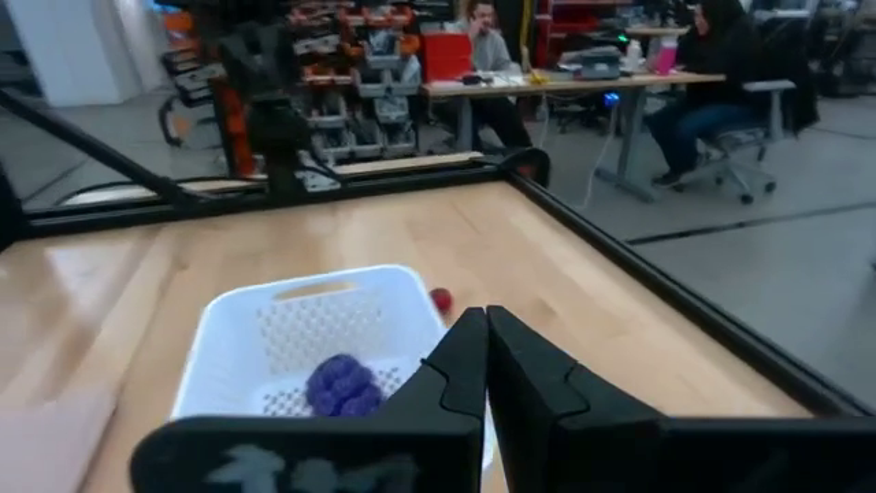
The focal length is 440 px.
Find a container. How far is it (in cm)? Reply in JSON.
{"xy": [318, 336], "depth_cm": 35.0}
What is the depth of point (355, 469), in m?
0.035
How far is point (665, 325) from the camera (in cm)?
40.8
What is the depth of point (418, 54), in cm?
225.9
